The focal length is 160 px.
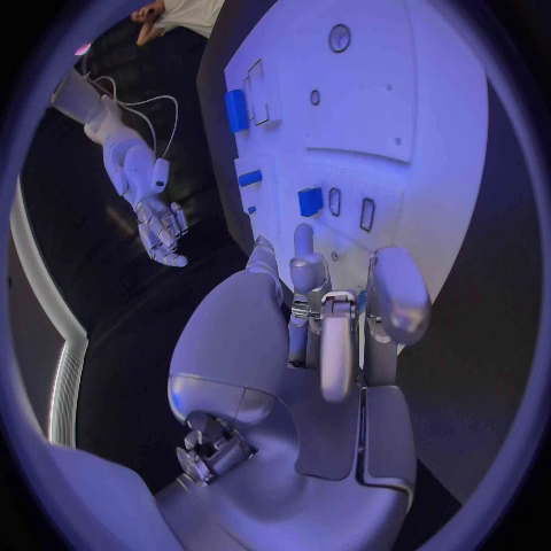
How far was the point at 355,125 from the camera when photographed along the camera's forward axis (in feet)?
0.31

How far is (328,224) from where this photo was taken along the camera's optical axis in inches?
6.51

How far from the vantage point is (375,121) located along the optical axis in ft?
0.26

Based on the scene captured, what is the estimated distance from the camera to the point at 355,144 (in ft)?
0.34

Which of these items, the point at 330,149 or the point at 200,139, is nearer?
the point at 330,149

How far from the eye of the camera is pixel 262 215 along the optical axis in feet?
0.93

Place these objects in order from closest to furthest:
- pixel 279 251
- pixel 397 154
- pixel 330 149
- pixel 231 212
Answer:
pixel 397 154 < pixel 330 149 < pixel 279 251 < pixel 231 212

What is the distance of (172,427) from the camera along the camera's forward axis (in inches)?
15.32

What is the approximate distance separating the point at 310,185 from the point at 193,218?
85.6 cm

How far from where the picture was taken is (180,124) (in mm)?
558

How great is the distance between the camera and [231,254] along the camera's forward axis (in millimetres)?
1020

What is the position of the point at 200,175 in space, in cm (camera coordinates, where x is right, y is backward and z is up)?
(-41.6, -71.5, 43.8)

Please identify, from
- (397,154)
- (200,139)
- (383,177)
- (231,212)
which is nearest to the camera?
(397,154)

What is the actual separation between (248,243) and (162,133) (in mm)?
697

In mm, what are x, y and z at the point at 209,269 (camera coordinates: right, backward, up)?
(-435, -944, 40)

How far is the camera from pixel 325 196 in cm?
15.4

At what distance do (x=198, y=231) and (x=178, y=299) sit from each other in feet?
1.13

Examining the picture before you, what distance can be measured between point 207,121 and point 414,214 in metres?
0.59

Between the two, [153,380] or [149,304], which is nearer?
[153,380]

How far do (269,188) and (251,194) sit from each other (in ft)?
0.22

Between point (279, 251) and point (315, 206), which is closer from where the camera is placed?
point (315, 206)

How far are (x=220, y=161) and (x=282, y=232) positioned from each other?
320 millimetres

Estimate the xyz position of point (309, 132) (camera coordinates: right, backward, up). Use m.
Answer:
(0.032, -0.134, 0.119)
